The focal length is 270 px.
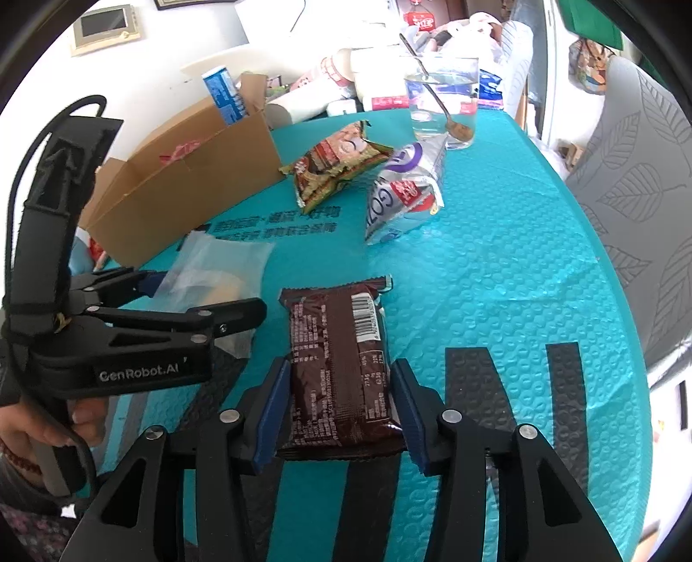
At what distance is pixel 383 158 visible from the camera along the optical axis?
19.7 cm

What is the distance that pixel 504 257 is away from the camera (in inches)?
6.05

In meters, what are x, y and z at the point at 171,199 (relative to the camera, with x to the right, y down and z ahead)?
(-0.174, -0.098, 0.220)

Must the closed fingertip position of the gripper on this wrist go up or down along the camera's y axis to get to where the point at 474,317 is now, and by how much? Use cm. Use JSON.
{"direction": "up", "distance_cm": 2.4}

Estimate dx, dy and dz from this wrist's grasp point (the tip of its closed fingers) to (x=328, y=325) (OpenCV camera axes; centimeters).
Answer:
(-0.7, -2.2, 0.1)

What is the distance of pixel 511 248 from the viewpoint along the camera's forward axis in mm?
156

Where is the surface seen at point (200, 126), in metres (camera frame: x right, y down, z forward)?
(-0.243, -0.292, 0.345)

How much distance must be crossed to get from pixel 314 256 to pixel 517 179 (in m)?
0.203

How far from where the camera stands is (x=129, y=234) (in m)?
0.220

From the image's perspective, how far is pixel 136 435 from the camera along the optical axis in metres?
0.137

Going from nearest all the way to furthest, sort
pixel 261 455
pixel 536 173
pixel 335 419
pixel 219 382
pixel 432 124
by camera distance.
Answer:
pixel 261 455 → pixel 335 419 → pixel 219 382 → pixel 536 173 → pixel 432 124

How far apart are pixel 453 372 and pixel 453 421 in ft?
0.187

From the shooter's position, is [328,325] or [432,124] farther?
[432,124]

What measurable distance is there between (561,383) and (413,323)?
0.095 meters

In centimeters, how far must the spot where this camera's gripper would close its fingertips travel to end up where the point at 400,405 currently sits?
4.1

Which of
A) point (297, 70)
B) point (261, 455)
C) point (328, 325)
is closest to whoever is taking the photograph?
point (261, 455)

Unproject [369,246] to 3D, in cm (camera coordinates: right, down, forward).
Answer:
(2.0, -3.4, 18.5)

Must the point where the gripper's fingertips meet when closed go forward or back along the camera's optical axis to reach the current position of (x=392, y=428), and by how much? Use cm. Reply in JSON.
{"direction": "back", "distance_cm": 3.1}

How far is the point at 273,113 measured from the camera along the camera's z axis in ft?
1.220

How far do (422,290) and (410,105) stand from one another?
22.0 cm

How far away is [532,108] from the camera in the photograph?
1100mm

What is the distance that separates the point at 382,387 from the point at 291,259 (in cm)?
12.3

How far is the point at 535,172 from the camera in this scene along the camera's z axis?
7.68 inches

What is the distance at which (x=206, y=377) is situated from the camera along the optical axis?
0.097 m

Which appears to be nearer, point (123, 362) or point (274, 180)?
point (123, 362)

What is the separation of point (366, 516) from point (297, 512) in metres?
0.035

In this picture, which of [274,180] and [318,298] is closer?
[318,298]
